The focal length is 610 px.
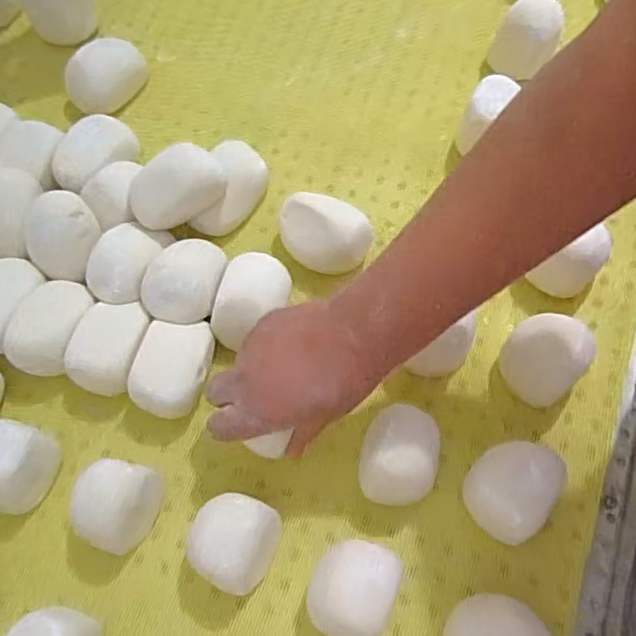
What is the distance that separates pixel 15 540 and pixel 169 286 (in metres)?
0.213

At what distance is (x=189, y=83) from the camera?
59.9 centimetres

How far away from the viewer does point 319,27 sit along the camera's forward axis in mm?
628

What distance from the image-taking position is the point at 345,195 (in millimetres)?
552

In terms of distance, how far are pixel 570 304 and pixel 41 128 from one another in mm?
470

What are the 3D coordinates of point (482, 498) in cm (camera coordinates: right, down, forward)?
(10.9, 11.9, 40.5)

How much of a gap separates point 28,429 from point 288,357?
0.202 m

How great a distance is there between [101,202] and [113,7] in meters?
0.264

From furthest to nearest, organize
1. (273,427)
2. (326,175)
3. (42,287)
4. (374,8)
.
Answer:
(374,8), (326,175), (42,287), (273,427)

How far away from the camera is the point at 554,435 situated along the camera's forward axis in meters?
0.459

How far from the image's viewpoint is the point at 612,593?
1.348 feet

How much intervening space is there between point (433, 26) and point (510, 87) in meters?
0.153

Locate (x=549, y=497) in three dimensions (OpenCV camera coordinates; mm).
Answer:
(145, 112, 386)

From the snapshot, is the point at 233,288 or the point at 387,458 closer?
the point at 387,458

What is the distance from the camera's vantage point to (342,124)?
0.575 m

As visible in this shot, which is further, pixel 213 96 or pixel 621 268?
pixel 213 96

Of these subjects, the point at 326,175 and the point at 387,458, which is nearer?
the point at 387,458

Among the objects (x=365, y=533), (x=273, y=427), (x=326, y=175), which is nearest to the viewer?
(x=273, y=427)

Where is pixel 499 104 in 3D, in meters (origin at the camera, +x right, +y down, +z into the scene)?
(0.149, -0.175, 0.504)

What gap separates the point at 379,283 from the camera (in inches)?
13.73

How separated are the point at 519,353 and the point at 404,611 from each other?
19.6 cm

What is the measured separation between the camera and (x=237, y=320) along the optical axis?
466mm

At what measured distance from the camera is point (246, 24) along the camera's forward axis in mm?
639
